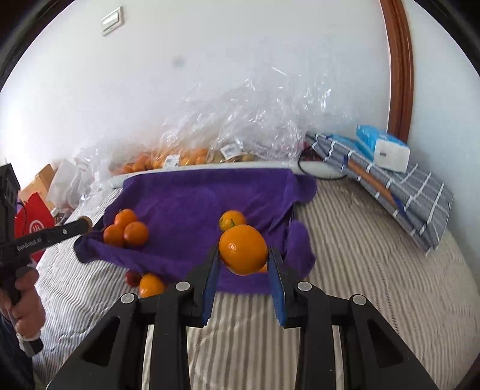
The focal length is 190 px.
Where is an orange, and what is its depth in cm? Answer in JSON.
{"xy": [243, 253], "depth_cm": 10.8}
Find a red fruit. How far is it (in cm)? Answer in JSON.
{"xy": [132, 278], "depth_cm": 18.9}
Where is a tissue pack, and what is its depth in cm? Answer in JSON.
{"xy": [382, 148], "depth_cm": 26.5}
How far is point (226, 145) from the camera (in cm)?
40.1
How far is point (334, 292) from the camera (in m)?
0.17
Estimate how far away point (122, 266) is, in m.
0.22
